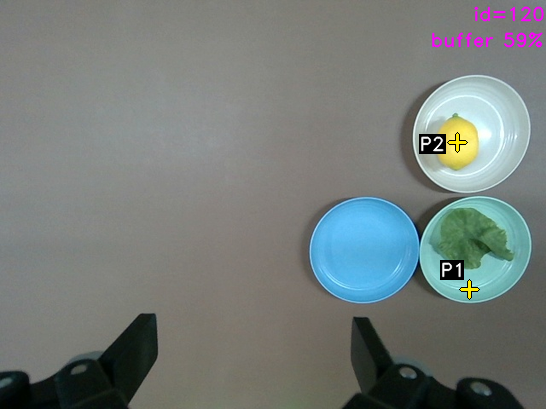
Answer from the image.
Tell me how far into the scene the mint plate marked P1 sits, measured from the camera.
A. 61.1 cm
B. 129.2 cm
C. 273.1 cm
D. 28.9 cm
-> A.
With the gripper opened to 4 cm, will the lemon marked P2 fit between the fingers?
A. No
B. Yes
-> A.
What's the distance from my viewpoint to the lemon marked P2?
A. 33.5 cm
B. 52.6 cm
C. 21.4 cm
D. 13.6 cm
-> B.
